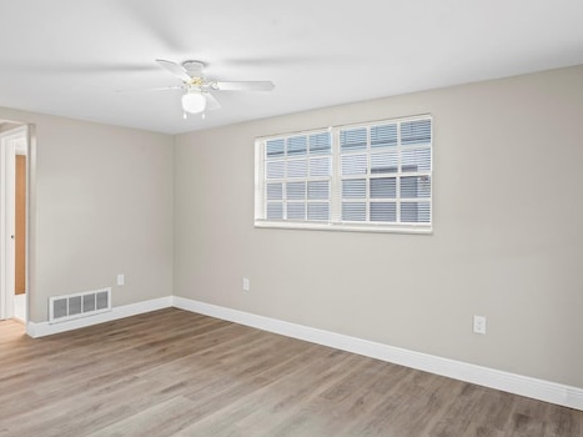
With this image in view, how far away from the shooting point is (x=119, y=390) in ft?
9.72

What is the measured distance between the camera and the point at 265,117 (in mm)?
4418

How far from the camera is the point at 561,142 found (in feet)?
9.52

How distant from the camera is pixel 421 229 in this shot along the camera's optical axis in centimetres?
352

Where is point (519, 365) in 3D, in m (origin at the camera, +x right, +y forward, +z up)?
(1.67, 3.09, -1.07)

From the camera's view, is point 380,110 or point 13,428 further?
point 380,110

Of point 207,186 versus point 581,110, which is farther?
point 207,186

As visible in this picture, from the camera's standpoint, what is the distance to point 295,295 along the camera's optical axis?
427 cm

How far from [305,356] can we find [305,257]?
0.97m

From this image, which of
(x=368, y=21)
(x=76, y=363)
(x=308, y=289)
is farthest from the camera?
(x=308, y=289)

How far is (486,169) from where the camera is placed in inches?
126

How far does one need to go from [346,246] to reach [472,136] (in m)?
1.45

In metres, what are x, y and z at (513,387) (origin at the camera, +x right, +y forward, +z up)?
(1.62, 3.10, -1.24)

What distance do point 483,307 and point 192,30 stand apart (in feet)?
9.41

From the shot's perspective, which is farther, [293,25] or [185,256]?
[185,256]

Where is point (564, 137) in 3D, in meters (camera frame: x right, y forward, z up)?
(1.90, 2.89, 0.57)

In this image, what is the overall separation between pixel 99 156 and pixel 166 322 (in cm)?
210

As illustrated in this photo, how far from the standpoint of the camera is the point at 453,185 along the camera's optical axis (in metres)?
3.34

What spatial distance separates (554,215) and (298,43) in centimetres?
215

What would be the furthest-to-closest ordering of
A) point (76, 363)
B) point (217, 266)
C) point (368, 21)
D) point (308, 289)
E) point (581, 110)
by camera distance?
1. point (217, 266)
2. point (308, 289)
3. point (76, 363)
4. point (581, 110)
5. point (368, 21)

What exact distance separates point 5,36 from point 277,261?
3067 mm

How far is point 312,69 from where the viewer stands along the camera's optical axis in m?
2.86

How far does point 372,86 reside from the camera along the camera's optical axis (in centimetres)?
330
